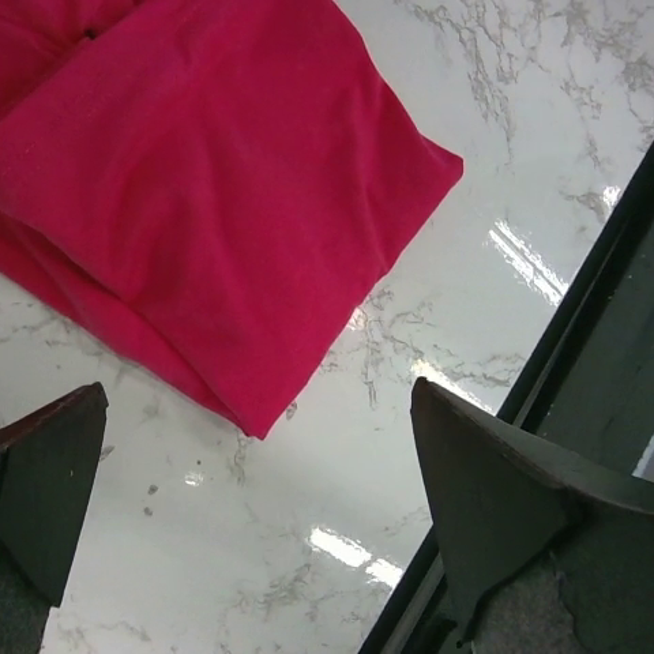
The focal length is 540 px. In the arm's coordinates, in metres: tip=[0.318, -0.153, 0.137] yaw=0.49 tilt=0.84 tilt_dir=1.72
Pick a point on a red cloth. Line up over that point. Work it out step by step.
Red cloth: at (203, 176)
Where the gripper would land: (176, 346)
Gap right in the image ≈ 0.013 m
Gap up in the image ≈ 0.079 m
Image right, in the arm's axes = (cos(yaw), sin(yaw)) = (cos(0.49), sin(0.49)) = (0.882, 0.471)
Image up, in the arm's axes = (-sin(yaw), cos(yaw)) = (-0.471, 0.882)
Move = gap right * image right + gap up * image up = 0.013 * (0.882, 0.471) + 0.079 * (-0.471, 0.882) = (-0.026, 0.076) m
Goal = tip + move = (0.318, -0.153) + (-0.026, 0.076) = (0.292, -0.077) m
Length of the move = sqrt((-0.026)^2 + 0.076^2) = 0.080 m
Lined up to begin with (within 0.02 m)? 0.080 >= 0.02, so no
